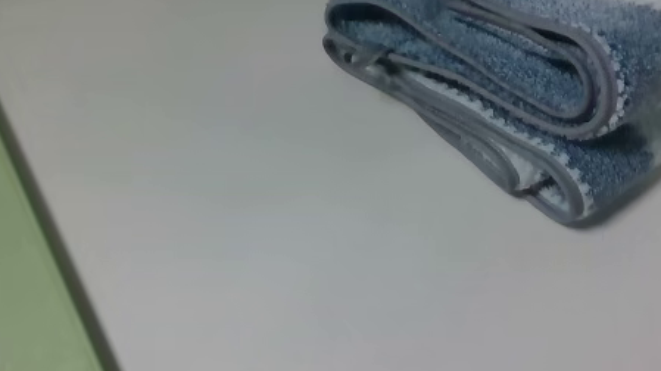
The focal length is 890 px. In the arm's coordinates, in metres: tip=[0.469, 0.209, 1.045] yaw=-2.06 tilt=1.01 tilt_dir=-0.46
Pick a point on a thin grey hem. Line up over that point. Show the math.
Thin grey hem: pixel (605, 84)
Going straight down, the gripper lands: below the image
Error right in the image ~ 0.116 m
Error up in the image ~ 0.205 m
Image right, in the arm's axes = (cos(yaw), sin(yaw)) = (cos(-2.06), sin(-2.06)) = (-0.470, -0.883)
Image up, in the arm's axes = (-sin(yaw), cos(yaw)) = (0.883, -0.470)
Move = error right * image right + error up * image up = 0.116 * (-0.470, -0.883) + 0.205 * (0.883, -0.470) = (0.126, -0.199) m
New position = tip + move = (0.469, 0.209) + (0.126, -0.199) = (0.595, 0.010) m
Length of the move = sqrt(0.126**2 + (-0.199)**2) = 0.236 m
Lined up already (within 0.02 m)? 0.236 >= 0.02, so no
